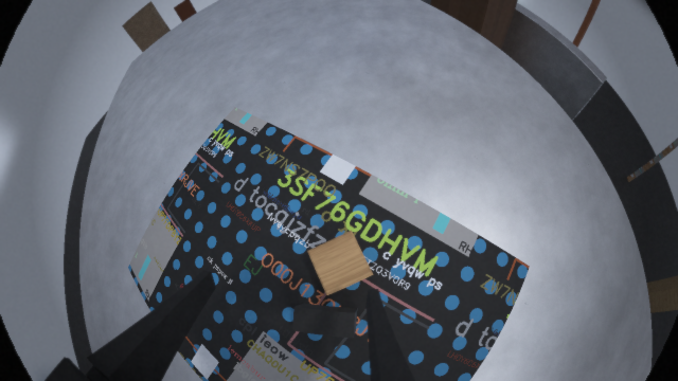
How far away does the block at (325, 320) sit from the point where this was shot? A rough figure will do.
15 cm.
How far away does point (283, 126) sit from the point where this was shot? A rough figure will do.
27 cm.
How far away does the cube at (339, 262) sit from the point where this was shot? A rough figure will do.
16 cm.
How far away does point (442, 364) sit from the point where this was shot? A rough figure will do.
14 cm.
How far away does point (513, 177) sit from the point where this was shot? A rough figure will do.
20 cm.
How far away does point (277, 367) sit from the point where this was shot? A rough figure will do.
16 cm.
